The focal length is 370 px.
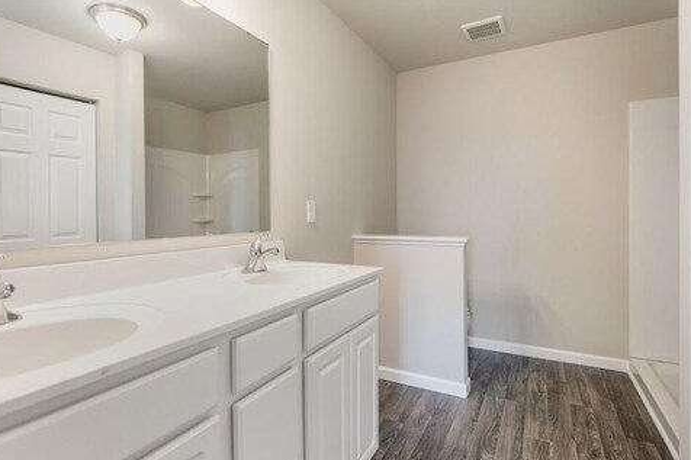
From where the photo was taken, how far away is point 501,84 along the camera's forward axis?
298cm

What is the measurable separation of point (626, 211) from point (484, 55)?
5.10 ft

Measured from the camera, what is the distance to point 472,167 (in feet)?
10.2

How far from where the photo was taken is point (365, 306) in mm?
1519

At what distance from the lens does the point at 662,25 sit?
251 centimetres

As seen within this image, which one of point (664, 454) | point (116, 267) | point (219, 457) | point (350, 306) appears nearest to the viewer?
point (219, 457)

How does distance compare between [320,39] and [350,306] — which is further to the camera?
[320,39]

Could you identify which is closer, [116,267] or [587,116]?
[116,267]

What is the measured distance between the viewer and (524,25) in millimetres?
2543

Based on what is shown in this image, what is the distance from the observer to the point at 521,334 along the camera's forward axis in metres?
3.02

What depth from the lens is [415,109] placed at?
3300mm

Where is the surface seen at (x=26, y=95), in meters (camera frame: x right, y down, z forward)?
(-0.87, -0.37, 0.96)

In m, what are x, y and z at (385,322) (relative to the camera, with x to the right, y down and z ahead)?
(0.26, 0.62, 2.59)

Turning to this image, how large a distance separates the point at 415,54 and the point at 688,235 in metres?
2.26

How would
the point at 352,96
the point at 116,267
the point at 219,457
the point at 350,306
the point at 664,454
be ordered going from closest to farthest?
1. the point at 219,457
2. the point at 116,267
3. the point at 350,306
4. the point at 664,454
5. the point at 352,96

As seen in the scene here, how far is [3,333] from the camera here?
2.53ft

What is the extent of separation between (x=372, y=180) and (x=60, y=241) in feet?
7.08

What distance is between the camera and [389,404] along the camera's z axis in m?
2.27

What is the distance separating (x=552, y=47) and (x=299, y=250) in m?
2.46

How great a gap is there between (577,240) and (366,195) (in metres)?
1.58

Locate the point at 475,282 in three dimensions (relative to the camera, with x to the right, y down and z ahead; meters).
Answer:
(1.06, 0.42, 3.15)

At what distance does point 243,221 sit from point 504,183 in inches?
86.8

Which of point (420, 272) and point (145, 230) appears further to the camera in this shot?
point (420, 272)
